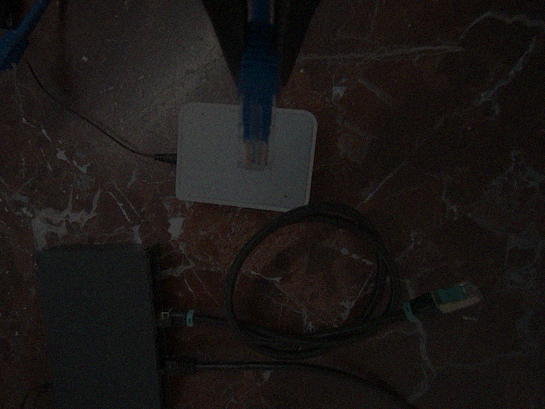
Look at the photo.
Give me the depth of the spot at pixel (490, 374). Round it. 20 cm
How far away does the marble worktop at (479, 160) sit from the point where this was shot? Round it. 19 cm
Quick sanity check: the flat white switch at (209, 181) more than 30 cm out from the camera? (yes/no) No
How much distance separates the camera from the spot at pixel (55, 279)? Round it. 19 cm
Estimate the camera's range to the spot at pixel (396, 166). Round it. 19 cm
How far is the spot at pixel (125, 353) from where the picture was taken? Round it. 19 cm
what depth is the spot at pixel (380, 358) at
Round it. 21 cm
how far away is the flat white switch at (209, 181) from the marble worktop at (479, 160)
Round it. 21 cm
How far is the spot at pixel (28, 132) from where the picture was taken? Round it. 20 cm
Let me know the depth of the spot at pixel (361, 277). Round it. 20 cm
